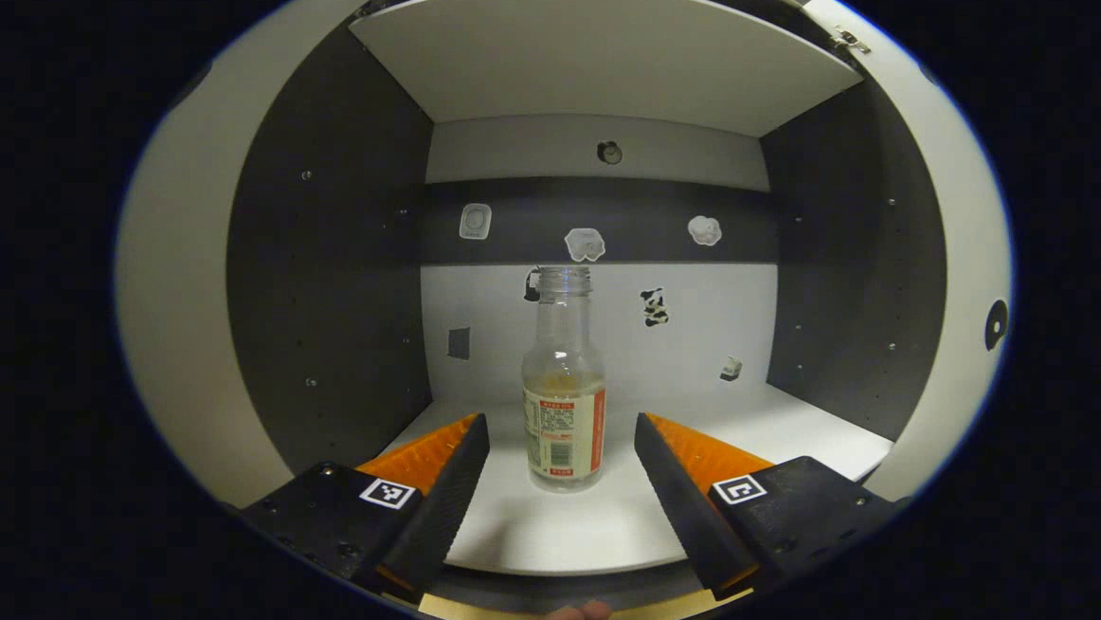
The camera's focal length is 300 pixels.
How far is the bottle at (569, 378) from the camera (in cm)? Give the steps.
True span ≈ 5.5 cm
Edges: (522, 381), (604, 376)
Apparent span = √((604 − 522)² + (381 − 376)²) = 82 px
Depth = focal length × true span / apparent span = 300 × 5.5 / 82 = 20.1 cm
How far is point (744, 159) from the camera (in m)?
0.343
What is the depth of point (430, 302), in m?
0.349
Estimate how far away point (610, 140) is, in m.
0.343
